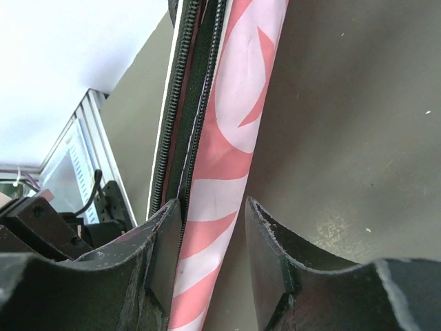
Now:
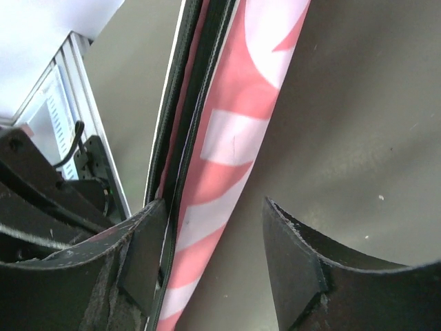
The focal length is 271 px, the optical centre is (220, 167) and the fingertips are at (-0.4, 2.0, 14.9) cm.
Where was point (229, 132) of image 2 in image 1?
[210, 195]
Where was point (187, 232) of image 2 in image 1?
[183, 280]
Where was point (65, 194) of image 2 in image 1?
[78, 248]
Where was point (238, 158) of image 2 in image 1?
[221, 213]
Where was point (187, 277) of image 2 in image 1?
[188, 317]
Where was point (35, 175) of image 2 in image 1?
[54, 235]
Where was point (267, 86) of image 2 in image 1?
[239, 154]
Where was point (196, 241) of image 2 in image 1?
[192, 285]
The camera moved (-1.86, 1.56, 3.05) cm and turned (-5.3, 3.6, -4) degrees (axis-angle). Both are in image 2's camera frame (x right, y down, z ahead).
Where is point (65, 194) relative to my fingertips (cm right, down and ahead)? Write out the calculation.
In image 1: (78, 248)
Lens distortion: small
Corrected for the turn = (78, 248) rotated by (5.3, -3.6, 4) degrees = (54, 213)
Disparity in y = 213 - 194 = 19 px
Pixels from centre = 213 - 167 = 46 px
Depth = (focal length * move down - pixels from centre * move ahead) / disparity = (271 * 1.56 - 46 * 3.05) / 19 = (422.76 - 140.3) / 19 = 282.46 / 19 = 14.9 cm
Right of the camera = (x - centre x) * depth / focal length = (65 - 220) * 14.9 / 271 = -8.5 cm
Down from the camera = (y - centre y) * depth / focal length = (194 - 167) * 14.9 / 271 = 1.5 cm
From the fingertips = (right, down, depth) - fingertips = (-8.5, 1.5, 14.9) - (-0.4, 2.0, 14.9) = (-8.1, -0.5, 0.0) cm
If I closed now, would that point be between the fingertips? no
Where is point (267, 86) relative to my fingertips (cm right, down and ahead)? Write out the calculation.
In image 1: (239, 154)
Lens distortion: small
Corrected for the turn = (239, 154) rotated by (5.3, -3.6, 4) degrees = (224, 130)
Disparity in y = 130 - 86 = 44 px
Pixels from centre = 130 - 167 = -37 px
Depth = (focal length * move down - pixels from centre * move ahead) / disparity = (271 * 1.56 - (-37) * 3.05) / 44 = (422.76 - (-112.85)) / 44 = 535.61 / 44 = 12.2 cm
Right of the camera = (x - centre x) * depth / focal length = (267 - 220) * 12.2 / 271 = 2.1 cm
Down from the camera = (y - centre y) * depth / focal length = (86 - 167) * 12.2 / 271 = -3.6 cm
From the fingertips = (right, down, depth) - fingertips = (2.1, -3.6, 12.2) - (-0.4, 2.0, 14.9) = (2.5, -5.6, -2.7) cm
If I closed now, would that point be between the fingertips? no
